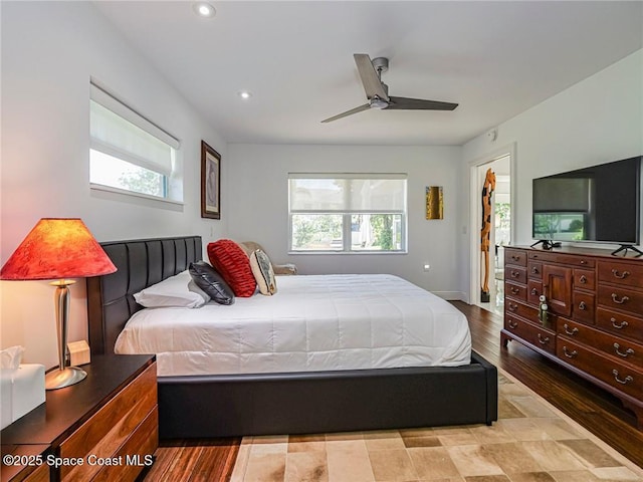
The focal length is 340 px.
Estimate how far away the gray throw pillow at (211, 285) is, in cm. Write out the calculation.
Opposite edges: (192, 262), (230, 305)
Real span ~ 37.1 cm
Apparent span = sqrt((230 - 192)**2 + (305 - 262)**2) = 57 px
Depth = focal length * real span / apparent span = 340 * 37.1 / 57 = 221.3 cm
